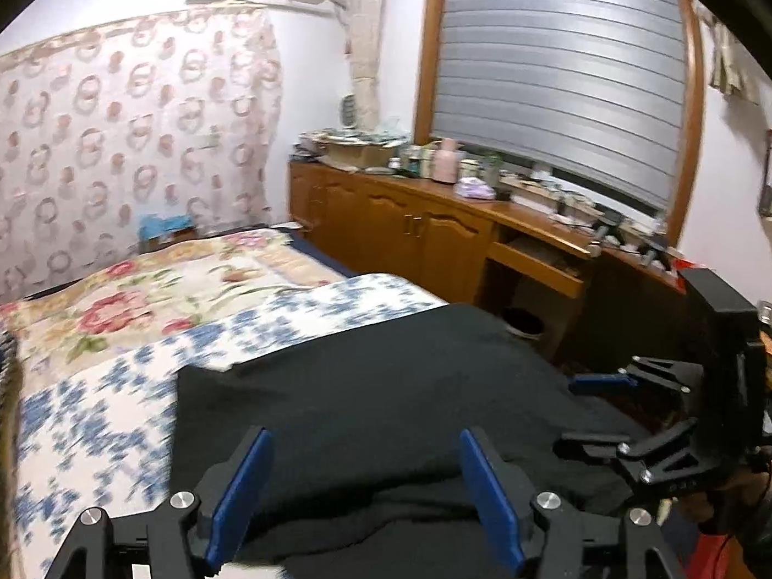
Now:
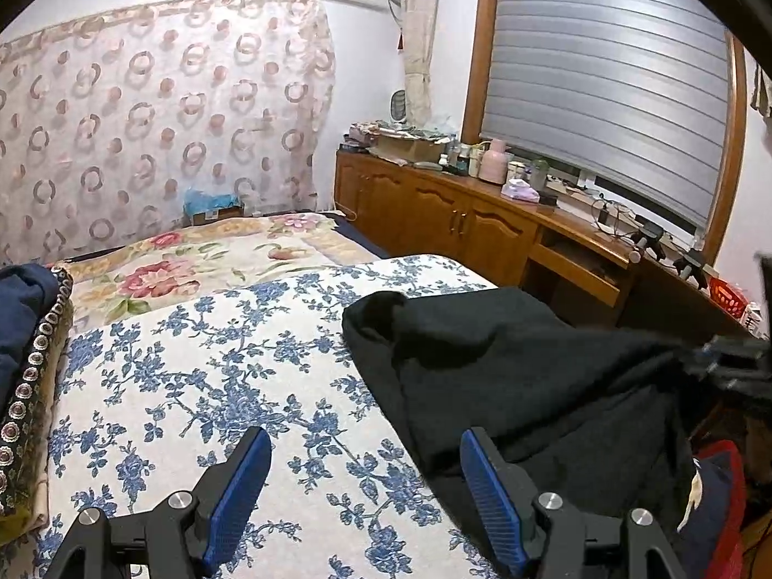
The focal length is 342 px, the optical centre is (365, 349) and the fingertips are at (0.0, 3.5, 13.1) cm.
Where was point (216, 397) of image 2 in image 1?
[156, 458]
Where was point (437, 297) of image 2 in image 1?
[380, 324]
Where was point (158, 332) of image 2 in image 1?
[100, 389]
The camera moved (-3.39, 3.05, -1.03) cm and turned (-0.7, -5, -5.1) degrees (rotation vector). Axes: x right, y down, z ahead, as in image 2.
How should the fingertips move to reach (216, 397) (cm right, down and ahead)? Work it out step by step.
In image 1: (156, 458)
Lens distortion: too large to triangulate
Depth ≈ 23.9 cm
Right of the camera ≈ -11.2 cm
Down from the camera ≈ 3.6 cm
From the fingertips = (right, down, depth) - fingertips = (-11.2, 3.6, 23.9) - (0.0, 3.5, 13.1) = (-11.2, 0.1, 10.8) cm
Between the fingers? no
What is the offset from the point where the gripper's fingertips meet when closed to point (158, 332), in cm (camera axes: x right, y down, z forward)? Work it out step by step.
In image 1: (100, 389)
Lens distortion: too large to triangulate
Depth ≈ 29.1 cm
Right of the camera ≈ -20.3 cm
Down from the camera ≈ -1.7 cm
From the fingertips = (right, down, depth) - fingertips = (-20.3, -1.7, 29.1) - (0.0, 3.5, 13.1) = (-20.3, -5.2, 16.0) cm
Between the fingers? no
